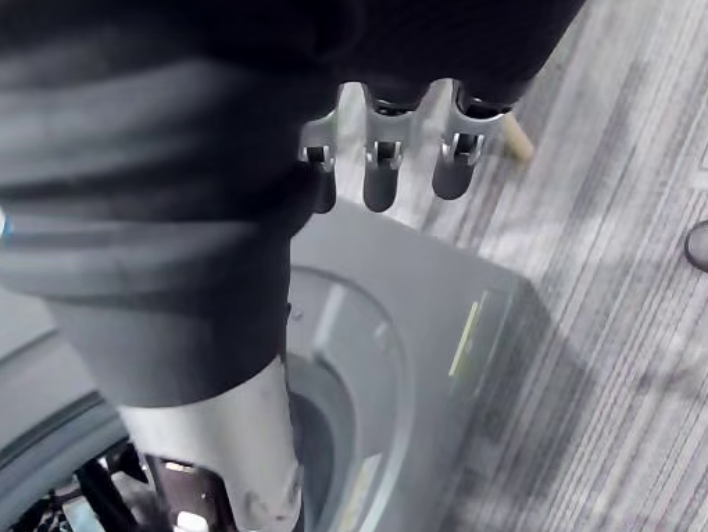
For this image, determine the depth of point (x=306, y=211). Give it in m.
0.062 m
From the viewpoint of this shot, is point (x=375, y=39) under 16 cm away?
yes
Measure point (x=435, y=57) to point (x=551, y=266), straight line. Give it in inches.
22.3 in
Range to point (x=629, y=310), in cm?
52.5 cm
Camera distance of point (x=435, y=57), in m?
0.074 m
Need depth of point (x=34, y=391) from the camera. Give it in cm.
15.2 cm
